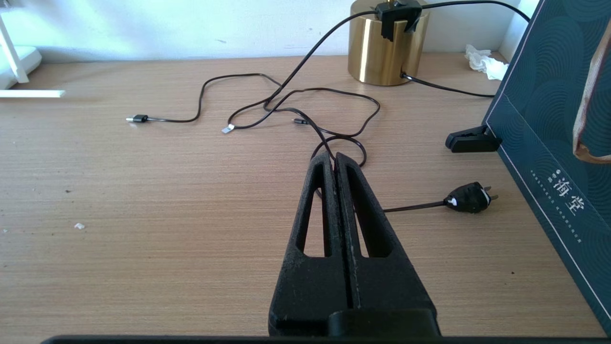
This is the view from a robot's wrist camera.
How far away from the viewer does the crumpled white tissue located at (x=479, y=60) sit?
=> Around 520 mm
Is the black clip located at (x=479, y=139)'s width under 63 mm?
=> Yes
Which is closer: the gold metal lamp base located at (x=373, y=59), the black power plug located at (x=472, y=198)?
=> The black power plug
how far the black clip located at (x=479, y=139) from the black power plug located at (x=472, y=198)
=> Around 98 mm
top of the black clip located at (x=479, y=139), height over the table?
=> Around 20 mm
